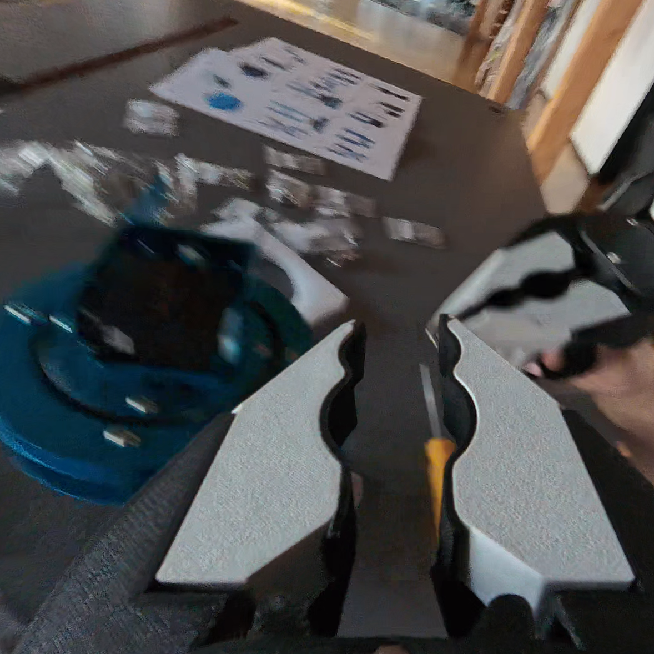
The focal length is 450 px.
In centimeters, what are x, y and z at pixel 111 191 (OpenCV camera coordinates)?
(-15.9, -10.2, 39.8)

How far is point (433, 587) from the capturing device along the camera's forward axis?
208 millimetres

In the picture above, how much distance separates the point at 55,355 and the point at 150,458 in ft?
0.18

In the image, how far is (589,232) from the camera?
0.770ft

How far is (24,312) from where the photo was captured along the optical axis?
195 mm

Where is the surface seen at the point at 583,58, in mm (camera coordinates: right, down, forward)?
(1441, -1469, 2364)

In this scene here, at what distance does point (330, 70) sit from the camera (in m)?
0.83

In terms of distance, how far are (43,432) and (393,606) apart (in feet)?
0.53

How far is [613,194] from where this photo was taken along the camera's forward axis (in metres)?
2.96

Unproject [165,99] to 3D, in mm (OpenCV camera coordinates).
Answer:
(-169, -253, 573)

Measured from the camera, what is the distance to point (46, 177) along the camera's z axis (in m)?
0.40

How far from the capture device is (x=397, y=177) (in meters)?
0.57

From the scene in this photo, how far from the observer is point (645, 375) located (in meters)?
0.25

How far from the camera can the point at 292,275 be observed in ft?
1.20
